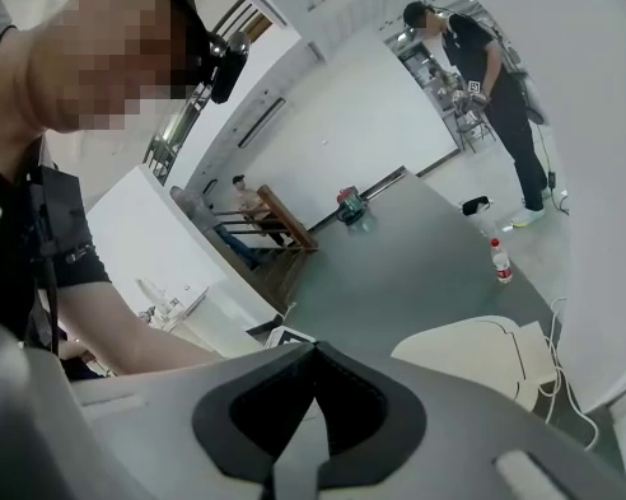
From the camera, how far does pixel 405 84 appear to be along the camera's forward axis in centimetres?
244.5

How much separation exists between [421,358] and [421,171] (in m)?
3.645

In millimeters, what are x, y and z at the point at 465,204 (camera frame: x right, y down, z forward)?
(1185, -364, 1250)

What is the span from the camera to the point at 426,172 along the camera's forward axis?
10.069 feet

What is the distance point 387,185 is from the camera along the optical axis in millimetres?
3196

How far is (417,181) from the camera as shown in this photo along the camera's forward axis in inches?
90.38

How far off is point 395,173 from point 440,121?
124.8 cm

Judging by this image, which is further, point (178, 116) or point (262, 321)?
point (178, 116)

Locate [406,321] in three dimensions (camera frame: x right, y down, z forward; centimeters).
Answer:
(47.4, 36.2, 88.5)

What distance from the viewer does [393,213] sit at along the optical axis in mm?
2074

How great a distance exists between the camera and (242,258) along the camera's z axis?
8.875ft

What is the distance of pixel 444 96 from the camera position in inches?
92.50

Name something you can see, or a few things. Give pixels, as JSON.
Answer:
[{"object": "bin", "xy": [484, 353]}, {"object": "bottle", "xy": [499, 261]}]

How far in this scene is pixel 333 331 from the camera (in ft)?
4.040

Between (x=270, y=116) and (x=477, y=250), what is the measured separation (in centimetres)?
348.3

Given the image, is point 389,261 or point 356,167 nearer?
point 389,261

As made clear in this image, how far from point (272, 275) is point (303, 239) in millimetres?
806

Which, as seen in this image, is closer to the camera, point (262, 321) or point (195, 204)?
point (262, 321)
